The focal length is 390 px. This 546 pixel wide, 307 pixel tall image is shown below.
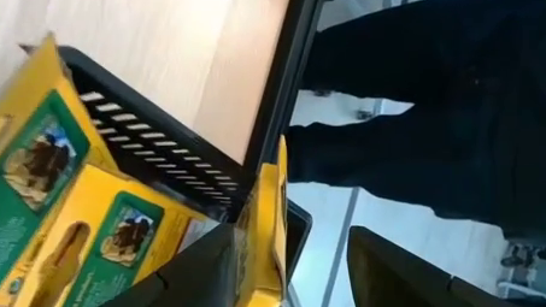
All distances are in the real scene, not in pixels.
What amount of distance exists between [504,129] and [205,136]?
0.510 metres

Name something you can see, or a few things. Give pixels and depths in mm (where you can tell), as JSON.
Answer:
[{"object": "upright yellow-and-green box", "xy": [256, 253]}, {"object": "black bin", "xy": [165, 145], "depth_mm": 159}]

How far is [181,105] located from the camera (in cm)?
21.7

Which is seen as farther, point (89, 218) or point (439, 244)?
point (439, 244)

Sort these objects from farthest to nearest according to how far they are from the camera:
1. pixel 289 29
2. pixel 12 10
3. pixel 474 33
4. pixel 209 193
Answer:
pixel 474 33
pixel 289 29
pixel 209 193
pixel 12 10

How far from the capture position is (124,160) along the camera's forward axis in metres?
0.178

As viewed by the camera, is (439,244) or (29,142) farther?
(439,244)

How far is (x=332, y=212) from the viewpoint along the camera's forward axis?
1639 millimetres

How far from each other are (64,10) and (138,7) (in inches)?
1.42

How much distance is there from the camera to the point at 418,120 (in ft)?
2.291

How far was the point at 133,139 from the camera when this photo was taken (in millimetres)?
160

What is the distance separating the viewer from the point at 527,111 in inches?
21.81

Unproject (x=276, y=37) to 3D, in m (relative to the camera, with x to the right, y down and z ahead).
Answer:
(0.002, -0.079, 0.271)

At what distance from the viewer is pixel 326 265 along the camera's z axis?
5.443 ft

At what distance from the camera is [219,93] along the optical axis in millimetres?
238

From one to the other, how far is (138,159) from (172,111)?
0.147 ft

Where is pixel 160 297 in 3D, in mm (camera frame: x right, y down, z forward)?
(-18, 24, 62)

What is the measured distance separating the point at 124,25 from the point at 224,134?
0.286ft
